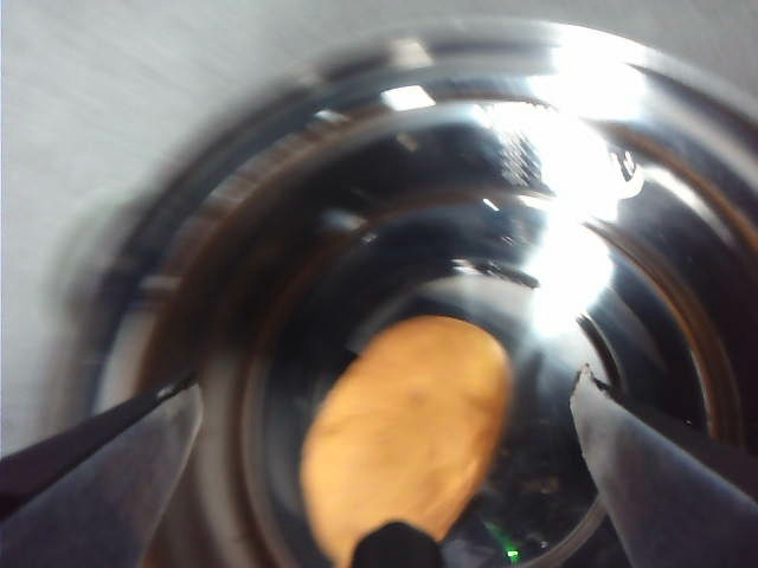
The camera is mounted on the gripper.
Please report the left/right offset of the oval orange-brown potato near 409,438 from the gripper.
Right 0.007m
How far in the gripper's pointing direction does the oval orange-brown potato near 409,438 lie beyond the fingertips?
0.022m
How far is the oval orange-brown potato near 409,438 from the tool's pointing line, up or down, in the wrist camera image?
Down 0.033m
